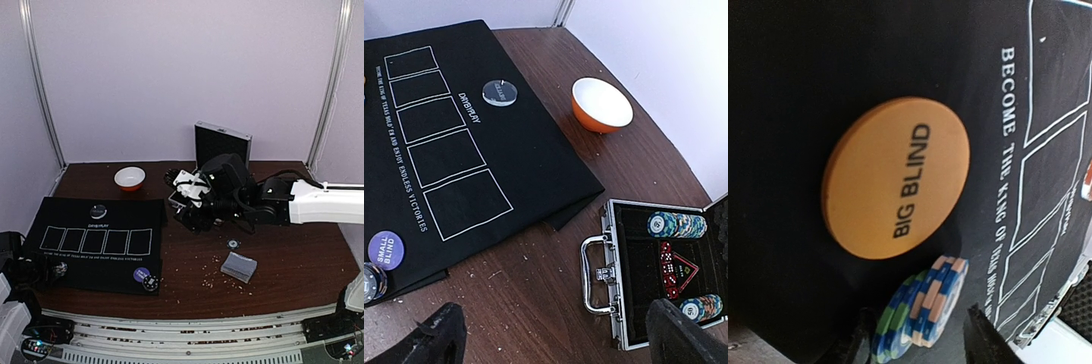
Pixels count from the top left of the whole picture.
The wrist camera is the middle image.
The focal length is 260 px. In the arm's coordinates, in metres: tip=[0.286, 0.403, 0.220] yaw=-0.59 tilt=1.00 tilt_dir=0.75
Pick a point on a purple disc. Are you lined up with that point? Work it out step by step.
Purple disc: at (386, 249)
Spot straight below the gripper: (495, 320)
Error right in the image ≈ -0.135 m
Error up in the image ≈ 0.064 m
Image right, in the arm's axes = (cos(yaw), sin(yaw)) = (cos(-0.59), sin(-0.59)) = (0.831, -0.556)
Image up, in the arm's axes = (-sin(yaw), cos(yaw)) = (0.556, 0.831)
Move = error right × image right + error up × image up = -0.135 × (0.831, -0.556) + 0.064 × (0.556, 0.831) = (-0.077, 0.128) m
Goal = tip + move = (0.286, 0.403) + (-0.077, 0.128) = (0.209, 0.531) m
Length of the move = √((-0.077)² + 0.128²) = 0.149 m
Lined up (within 0.02 m)? 0.149 ≥ 0.02, so no
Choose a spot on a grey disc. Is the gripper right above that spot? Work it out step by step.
Grey disc: at (500, 92)
Spot straight below the gripper: (495, 320)
Error right in the image ≈ -0.029 m
Error up in the image ≈ 0.347 m
Image right, in the arm's axes = (cos(yaw), sin(yaw)) = (cos(-0.59), sin(-0.59)) = (0.831, -0.556)
Image up, in the arm's axes = (-sin(yaw), cos(yaw)) = (0.556, 0.831)
Move = error right × image right + error up × image up = -0.029 × (0.831, -0.556) + 0.347 × (0.556, 0.831) = (0.169, 0.304) m
Goal = tip + move = (0.286, 0.403) + (0.169, 0.304) = (0.455, 0.707) m
Length of the move = √(0.169² + 0.304²) = 0.348 m
Lined up (within 0.02 m)? 0.348 ≥ 0.02, so no
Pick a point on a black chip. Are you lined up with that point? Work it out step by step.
Black chip: at (366, 281)
Spot straight below the gripper: (495, 320)
Error right in the image ≈ -0.141 m
Error up in the image ≈ 0.019 m
Image right, in the arm's axes = (cos(yaw), sin(yaw)) = (cos(-0.59), sin(-0.59)) = (0.831, -0.556)
Image up, in the arm's axes = (-sin(yaw), cos(yaw)) = (0.556, 0.831)
Move = error right × image right + error up × image up = -0.141 × (0.831, -0.556) + 0.019 × (0.556, 0.831) = (-0.107, 0.094) m
Goal = tip + move = (0.286, 0.403) + (-0.107, 0.094) = (0.179, 0.497) m
Length of the move = √((-0.107)² + 0.094²) = 0.142 m
Lined up (within 0.02 m)? 0.142 ≥ 0.02, so no
